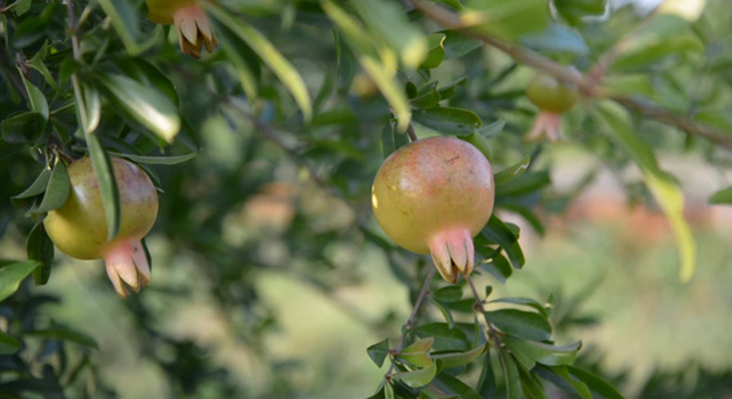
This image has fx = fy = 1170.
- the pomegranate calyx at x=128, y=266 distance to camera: 63 cm
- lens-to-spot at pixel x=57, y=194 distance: 60 cm
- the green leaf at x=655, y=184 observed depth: 55 cm
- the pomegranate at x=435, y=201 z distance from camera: 62 cm
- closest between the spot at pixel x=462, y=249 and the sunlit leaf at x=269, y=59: the sunlit leaf at x=269, y=59
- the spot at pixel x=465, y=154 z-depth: 63 cm
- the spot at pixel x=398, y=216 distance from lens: 63 cm
